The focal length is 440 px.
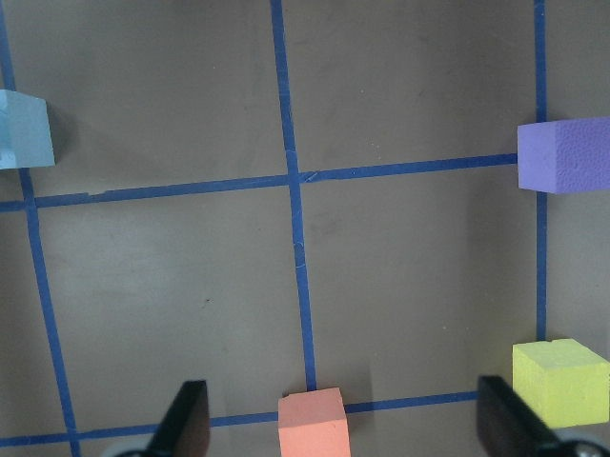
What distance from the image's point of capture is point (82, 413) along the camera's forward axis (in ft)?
1.457

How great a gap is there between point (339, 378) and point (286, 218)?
0.565 feet

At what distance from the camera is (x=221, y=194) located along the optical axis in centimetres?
41.5

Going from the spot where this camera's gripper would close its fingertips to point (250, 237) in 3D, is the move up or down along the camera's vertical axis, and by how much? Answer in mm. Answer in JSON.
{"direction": "up", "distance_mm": 49}

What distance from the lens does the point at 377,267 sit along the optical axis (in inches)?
17.02

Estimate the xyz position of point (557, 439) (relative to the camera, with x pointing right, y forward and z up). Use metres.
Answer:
(0.063, 0.111, -0.053)

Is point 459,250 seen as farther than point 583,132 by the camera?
Yes

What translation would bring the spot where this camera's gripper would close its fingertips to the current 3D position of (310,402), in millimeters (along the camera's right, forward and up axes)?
(-9, 265, -109)

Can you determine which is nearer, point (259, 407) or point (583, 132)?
point (583, 132)

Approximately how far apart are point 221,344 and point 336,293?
0.124 m

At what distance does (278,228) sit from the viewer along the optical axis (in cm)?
42.2

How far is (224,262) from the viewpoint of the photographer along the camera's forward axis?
42.5cm

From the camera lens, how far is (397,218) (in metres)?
0.425

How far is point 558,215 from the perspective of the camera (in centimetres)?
43.1

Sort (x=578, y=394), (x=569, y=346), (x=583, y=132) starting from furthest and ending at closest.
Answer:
(x=569, y=346) > (x=578, y=394) > (x=583, y=132)

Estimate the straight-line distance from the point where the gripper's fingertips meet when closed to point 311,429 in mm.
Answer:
258

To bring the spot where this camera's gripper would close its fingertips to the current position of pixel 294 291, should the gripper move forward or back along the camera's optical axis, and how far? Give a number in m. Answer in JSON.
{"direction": "forward", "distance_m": 0.273}

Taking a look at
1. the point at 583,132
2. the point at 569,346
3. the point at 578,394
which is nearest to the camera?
the point at 583,132

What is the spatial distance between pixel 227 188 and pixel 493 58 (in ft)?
0.892

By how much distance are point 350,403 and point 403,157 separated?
9.96 inches

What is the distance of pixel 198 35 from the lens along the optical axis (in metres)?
0.392

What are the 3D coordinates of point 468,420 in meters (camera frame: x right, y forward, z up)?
(0.169, 0.462, -0.201)

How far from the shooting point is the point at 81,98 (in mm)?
397

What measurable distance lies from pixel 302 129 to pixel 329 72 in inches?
2.18

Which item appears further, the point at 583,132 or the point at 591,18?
the point at 591,18

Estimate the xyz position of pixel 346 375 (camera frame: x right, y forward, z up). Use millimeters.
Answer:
(40, 449, -149)

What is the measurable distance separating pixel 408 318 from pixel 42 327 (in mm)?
358
